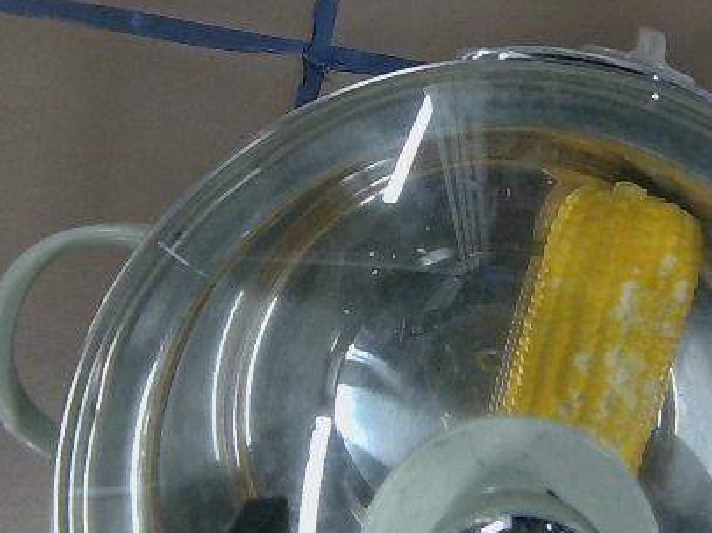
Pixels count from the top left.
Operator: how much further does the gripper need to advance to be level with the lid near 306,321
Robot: About 113 mm.
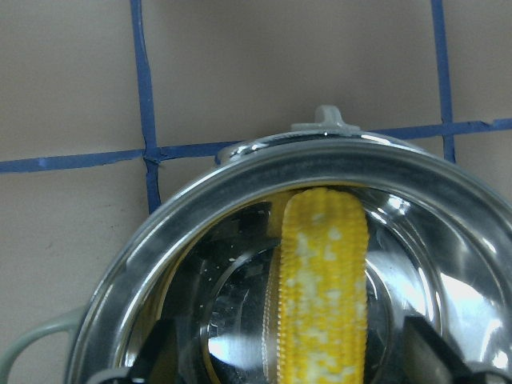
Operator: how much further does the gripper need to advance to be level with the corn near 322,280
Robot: About 47 mm.
